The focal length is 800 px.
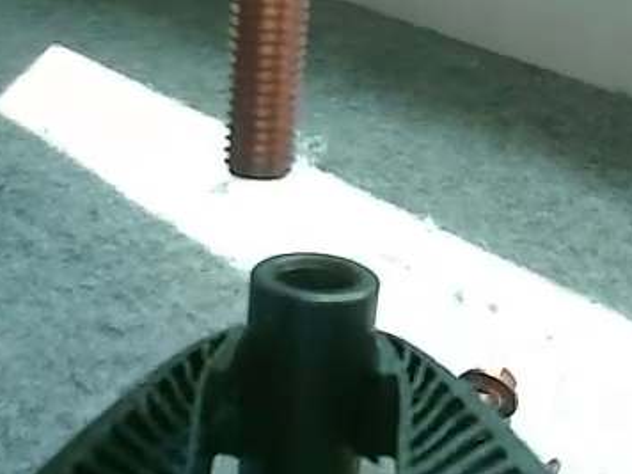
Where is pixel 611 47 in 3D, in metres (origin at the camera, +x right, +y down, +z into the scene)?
(0.167, -0.107, 0.443)

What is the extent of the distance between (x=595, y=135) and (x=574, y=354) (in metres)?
0.166

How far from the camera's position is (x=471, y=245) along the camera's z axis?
0.331 metres

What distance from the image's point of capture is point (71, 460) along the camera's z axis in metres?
0.093

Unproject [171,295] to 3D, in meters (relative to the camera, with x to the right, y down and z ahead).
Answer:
(-0.053, 0.022, 0.300)

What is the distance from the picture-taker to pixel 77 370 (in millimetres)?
270

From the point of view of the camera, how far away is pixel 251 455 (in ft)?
0.395

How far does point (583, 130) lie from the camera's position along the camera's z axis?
414mm

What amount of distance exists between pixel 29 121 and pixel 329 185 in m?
0.154

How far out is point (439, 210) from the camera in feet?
1.151

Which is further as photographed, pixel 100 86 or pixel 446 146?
pixel 100 86

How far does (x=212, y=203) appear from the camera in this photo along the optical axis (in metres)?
0.348

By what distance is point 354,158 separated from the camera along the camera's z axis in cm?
38.1

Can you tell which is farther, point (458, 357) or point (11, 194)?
point (11, 194)

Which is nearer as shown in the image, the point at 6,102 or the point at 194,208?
the point at 194,208

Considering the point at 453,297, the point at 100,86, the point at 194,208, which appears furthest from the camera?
the point at 100,86

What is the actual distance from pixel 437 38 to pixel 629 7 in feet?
0.396

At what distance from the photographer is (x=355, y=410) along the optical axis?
0.118 meters

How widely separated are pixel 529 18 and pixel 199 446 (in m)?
0.424

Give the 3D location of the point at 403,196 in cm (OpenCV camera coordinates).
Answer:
(4.0, -1.8, 35.8)

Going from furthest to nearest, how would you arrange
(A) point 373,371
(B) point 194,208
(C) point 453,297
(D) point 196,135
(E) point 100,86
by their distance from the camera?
(E) point 100,86 > (D) point 196,135 > (B) point 194,208 > (C) point 453,297 > (A) point 373,371

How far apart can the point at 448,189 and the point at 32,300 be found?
0.182 m

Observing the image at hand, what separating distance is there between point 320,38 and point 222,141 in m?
0.139
